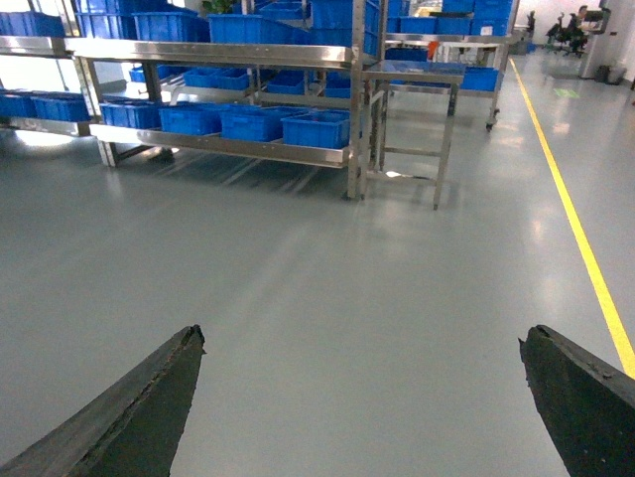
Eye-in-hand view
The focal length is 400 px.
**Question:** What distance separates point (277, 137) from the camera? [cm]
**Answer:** 263.5 cm

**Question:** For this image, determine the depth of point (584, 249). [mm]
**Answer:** 2058 mm

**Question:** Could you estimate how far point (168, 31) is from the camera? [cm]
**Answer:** 230.4 cm

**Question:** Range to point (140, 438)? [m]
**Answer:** 0.072 m

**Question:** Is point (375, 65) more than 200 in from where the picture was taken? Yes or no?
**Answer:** No

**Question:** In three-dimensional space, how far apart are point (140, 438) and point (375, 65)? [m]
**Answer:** 2.670 m

